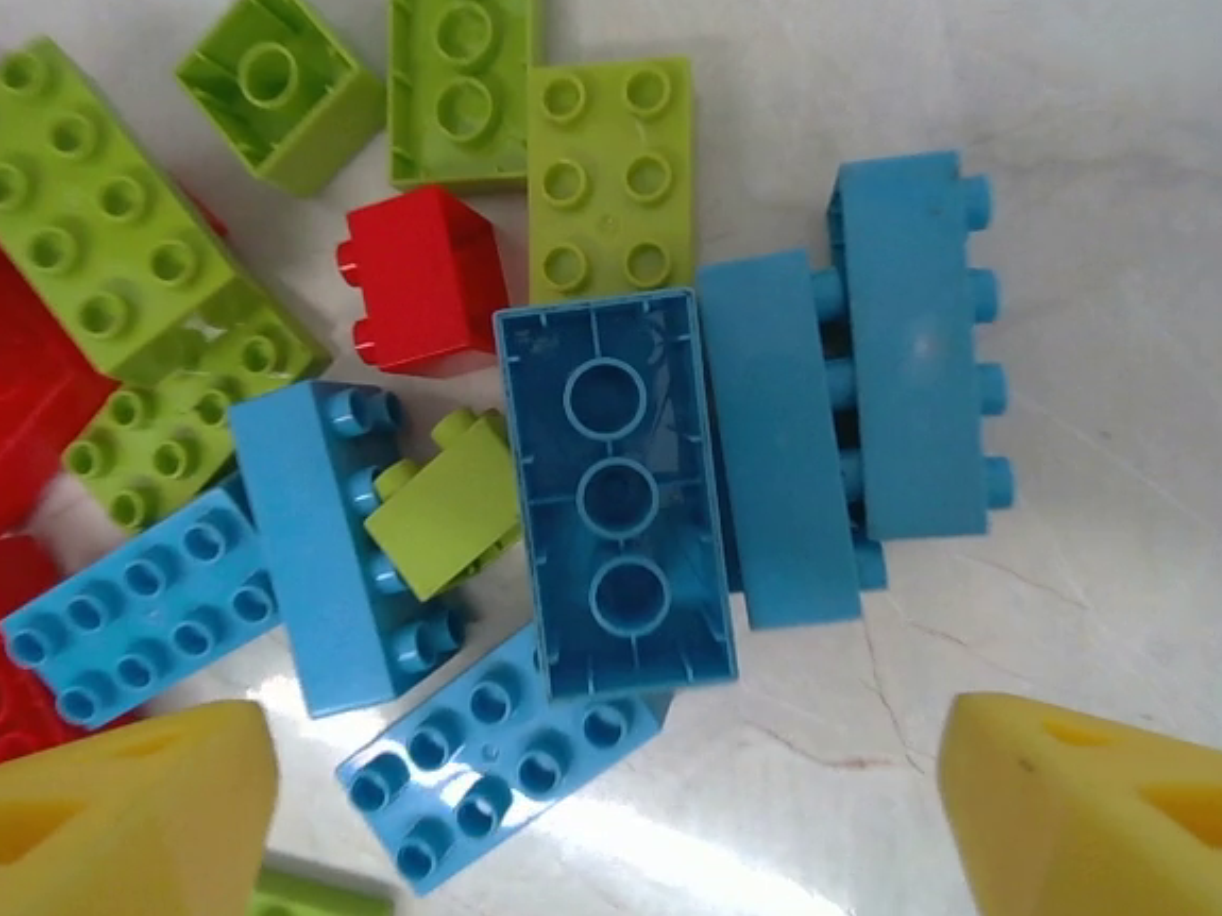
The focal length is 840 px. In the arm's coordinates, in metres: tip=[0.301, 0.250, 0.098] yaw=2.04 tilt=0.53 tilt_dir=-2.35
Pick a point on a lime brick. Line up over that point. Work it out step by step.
Lime brick: at (273, 77)
Spot straight below the gripper: (652, 651)
Offset right in the picture ~ -0.082 m
Offset up in the picture ~ 0.113 m
Picture right, in the arm's axes = (cos(yaw), sin(yaw)) = (cos(2.04), sin(2.04)) = (-0.452, 0.892)
Picture up, in the arm's axes = (-sin(yaw), cos(yaw)) = (-0.892, -0.452)
Move = offset right * picture right + offset up * picture up = -0.082 * (-0.452, 0.892) + 0.113 * (-0.892, -0.452) = (-0.064, -0.124) m
Target = tip + move = (0.301, 0.250) + (-0.064, -0.124) = (0.237, 0.126) m
Distance to move = sqrt((-0.064)**2 + (-0.124)**2) = 0.140 m
Lined up to begin with (within 0.02 m)? 0.140 >= 0.02, so no
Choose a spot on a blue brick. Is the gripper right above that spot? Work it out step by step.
Blue brick: at (315, 443)
Spot straight below the gripper: (652, 651)
Offset right in the picture ~ -0.065 m
Offset up in the picture ~ 0.035 m
Picture right, in the arm's axes = (cos(yaw), sin(yaw)) = (cos(2.04), sin(2.04)) = (-0.452, 0.892)
Picture up, in the arm's axes = (-sin(yaw), cos(yaw)) = (-0.892, -0.452)
Move = offset right * picture right + offset up * picture up = -0.065 * (-0.452, 0.892) + 0.035 * (-0.892, -0.452) = (-0.002, -0.074) m
Target = tip + move = (0.301, 0.250) + (-0.002, -0.074) = (0.299, 0.176) m
Distance to move = sqrt((-0.002)**2 + (-0.074)**2) = 0.074 m
Lined up (within 0.02 m)? 0.074 >= 0.02, so no
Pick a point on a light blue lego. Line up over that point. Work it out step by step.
Light blue lego: at (902, 283)
Spot straight below the gripper: (652, 651)
Offset right in the picture ~ 0.041 m
Offset up in the picture ~ 0.060 m
Picture right, in the arm's axes = (cos(yaw), sin(yaw)) = (cos(2.04), sin(2.04)) = (-0.452, 0.892)
Picture up, in the arm's axes = (-sin(yaw), cos(yaw)) = (-0.892, -0.452)
Move = offset right * picture right + offset up * picture up = 0.041 * (-0.452, 0.892) + 0.060 * (-0.892, -0.452) = (-0.072, 0.009) m
Target = tip + move = (0.301, 0.250) + (-0.072, 0.009) = (0.229, 0.259) m
Distance to move = sqrt((-0.072)**2 + 0.009**2) = 0.073 m
Lined up to begin with (within 0.02 m)? 0.073 >= 0.02, so no
